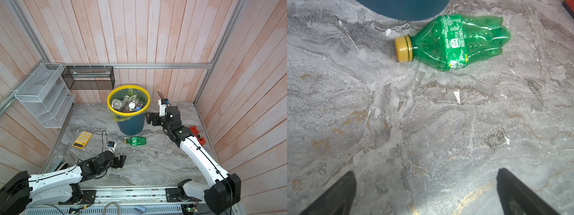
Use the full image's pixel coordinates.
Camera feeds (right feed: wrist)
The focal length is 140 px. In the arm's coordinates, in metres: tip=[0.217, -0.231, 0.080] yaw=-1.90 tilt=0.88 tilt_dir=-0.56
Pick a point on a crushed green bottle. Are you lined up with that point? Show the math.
Crushed green bottle: pixel (458, 41)
Spot straight below the gripper: (407, 170)
Offset right in the picture ~ 0.055 m
Offset up in the picture ~ 0.143 m
Picture right, in the arm's axes = (cos(yaw), sin(yaw)) = (cos(-1.90), sin(-1.90)) = (-0.323, -0.946)
Picture up, in the arm's axes = (-sin(yaw), cos(yaw)) = (0.946, -0.323)
Move = offset right * picture right + offset up * picture up = 0.055 * (-0.323, -0.946) + 0.143 * (0.946, -0.323) = (0.118, -0.098) m
Goal = tip + move = (0.217, -0.231) + (0.118, -0.098) = (0.335, -0.329) m
Distance to move = sqrt(0.118**2 + (-0.098)**2) = 0.153 m
Lined up (within 0.02 m)? 0.153 >= 0.02, so no
